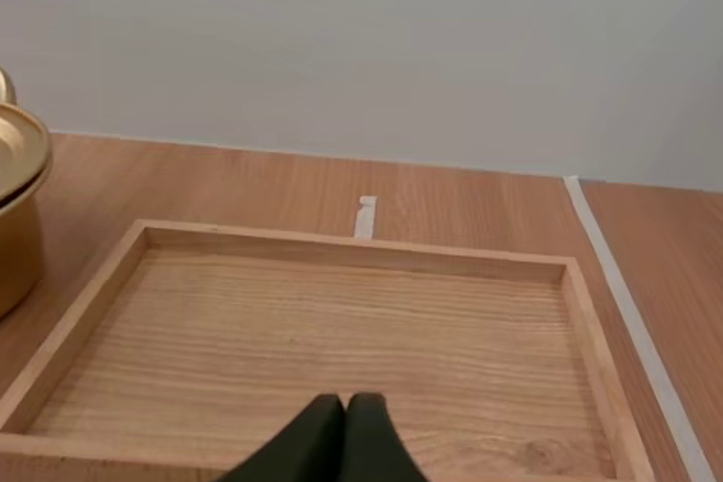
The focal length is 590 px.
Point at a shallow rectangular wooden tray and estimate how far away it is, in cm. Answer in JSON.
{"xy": [207, 330], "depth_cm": 29.6}
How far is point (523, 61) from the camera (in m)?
0.433
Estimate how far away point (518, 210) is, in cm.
43.9
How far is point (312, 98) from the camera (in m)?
0.451
